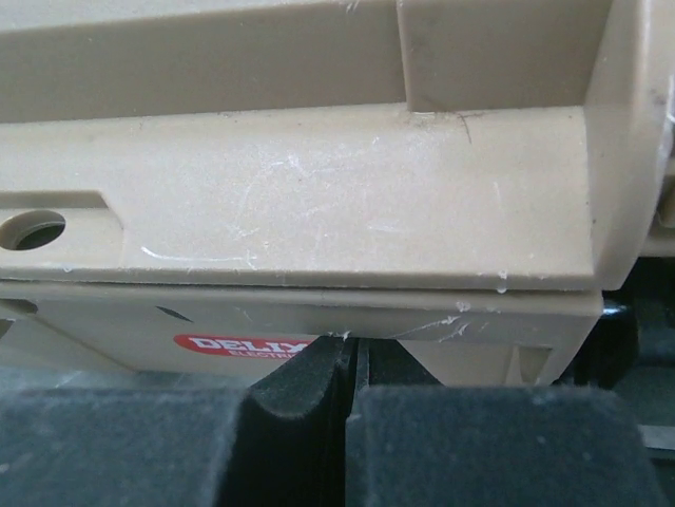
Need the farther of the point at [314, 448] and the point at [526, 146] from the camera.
point at [526, 146]
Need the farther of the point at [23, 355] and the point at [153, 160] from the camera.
point at [23, 355]
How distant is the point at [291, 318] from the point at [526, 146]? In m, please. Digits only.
0.061
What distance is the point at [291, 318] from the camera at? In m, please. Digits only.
0.103
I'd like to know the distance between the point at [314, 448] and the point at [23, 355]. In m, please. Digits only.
0.194
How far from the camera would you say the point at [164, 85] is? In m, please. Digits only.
0.104
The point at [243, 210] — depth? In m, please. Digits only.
0.097
